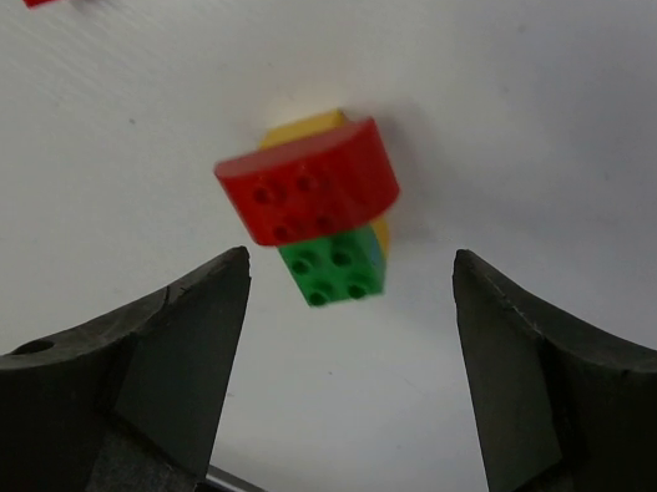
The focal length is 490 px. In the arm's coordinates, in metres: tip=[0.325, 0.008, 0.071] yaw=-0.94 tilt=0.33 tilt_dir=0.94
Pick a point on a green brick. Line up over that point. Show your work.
Green brick: at (334, 265)
Going straight down, the gripper lands at: (358, 215)
Error right in the image ≈ -0.009 m
Error up in the image ≈ -0.021 m
Image right, in the arm's axes = (cos(yaw), sin(yaw)) = (cos(-0.94), sin(-0.94)) = (0.590, -0.808)
Image up, in the arm's axes = (-sin(yaw), cos(yaw)) = (0.808, 0.590)
Move = error right · image right + error up · image up = -0.009 · (0.590, -0.808) + (-0.021) · (0.808, 0.590) = (-0.022, -0.005) m
New position = tip + move = (0.325, 0.008) + (-0.022, -0.005) = (0.303, 0.003) m
Length of the move = √((-0.022)² + (-0.005)²) = 0.023 m
Lined up to begin with (within 0.02 m)? 0.023 ≥ 0.02, so no
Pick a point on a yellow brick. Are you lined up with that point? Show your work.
Yellow brick: at (307, 128)
Going straight down, the gripper lands at: (358, 215)
Error right in the image ≈ -0.024 m
Error up in the image ≈ 0.019 m
Image right, in the arm's axes = (cos(yaw), sin(yaw)) = (cos(-0.94), sin(-0.94)) = (0.590, -0.808)
Image up, in the arm's axes = (-sin(yaw), cos(yaw)) = (0.808, 0.590)
Move = error right · image right + error up · image up = -0.024 · (0.590, -0.808) + 0.019 · (0.808, 0.590) = (0.001, 0.031) m
New position = tip + move = (0.325, 0.008) + (0.001, 0.031) = (0.326, 0.039) m
Length of the move = √(0.001² + 0.031²) = 0.031 m
Lined up (within 0.02 m)? 0.031 ≥ 0.02, so no
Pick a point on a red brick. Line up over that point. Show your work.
Red brick: at (309, 191)
Going straight down, the gripper lands at: (358, 215)
Error right in the image ≈ -0.017 m
Error up in the image ≈ 0.010 m
Image right, in the arm's axes = (cos(yaw), sin(yaw)) = (cos(-0.94), sin(-0.94)) = (0.590, -0.808)
Image up, in the arm's axes = (-sin(yaw), cos(yaw)) = (0.808, 0.590)
Move = error right · image right + error up · image up = -0.017 · (0.590, -0.808) + 0.010 · (0.808, 0.590) = (-0.002, 0.020) m
New position = tip + move = (0.325, 0.008) + (-0.002, 0.020) = (0.323, 0.028) m
Length of the move = √((-0.002)² + 0.020²) = 0.02010 m
Lined up to begin with (within 0.02 m)? 0.02010 ≥ 0.02, so no
